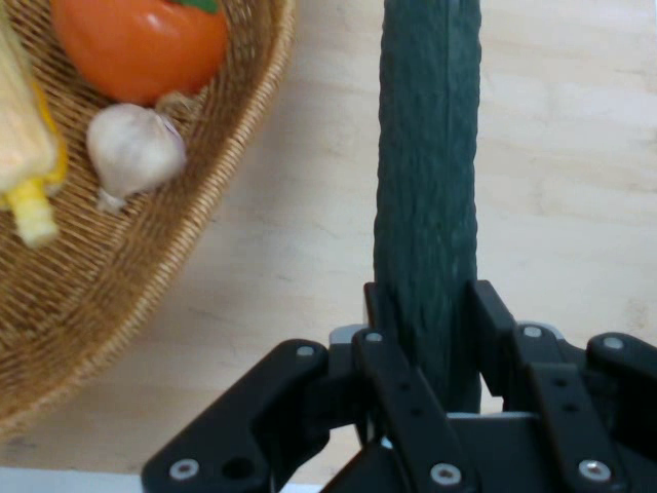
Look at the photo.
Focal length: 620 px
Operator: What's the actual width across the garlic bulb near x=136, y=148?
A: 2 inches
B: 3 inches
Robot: A
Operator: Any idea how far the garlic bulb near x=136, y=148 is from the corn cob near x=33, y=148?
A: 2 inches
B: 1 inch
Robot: A
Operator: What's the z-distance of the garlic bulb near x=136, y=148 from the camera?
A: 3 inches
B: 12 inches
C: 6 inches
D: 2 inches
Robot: B
